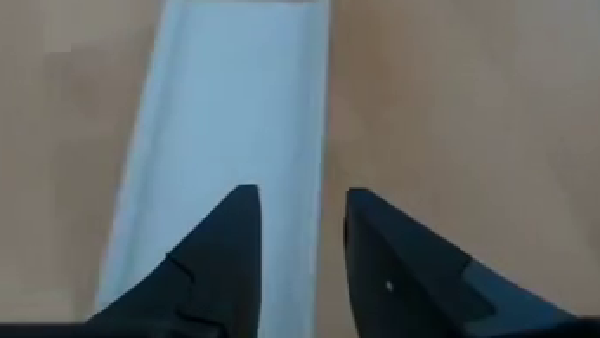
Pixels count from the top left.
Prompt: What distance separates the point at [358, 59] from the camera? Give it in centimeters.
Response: Approx. 17.7 cm

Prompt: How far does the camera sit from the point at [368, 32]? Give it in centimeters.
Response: Approx. 18.1 cm

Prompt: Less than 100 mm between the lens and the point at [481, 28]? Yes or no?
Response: No

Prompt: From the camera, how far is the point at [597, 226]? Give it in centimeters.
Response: Approx. 15.8 cm

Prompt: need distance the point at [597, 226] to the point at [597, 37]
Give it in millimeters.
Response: Approx. 63 mm

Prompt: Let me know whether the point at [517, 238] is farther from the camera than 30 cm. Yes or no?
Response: No

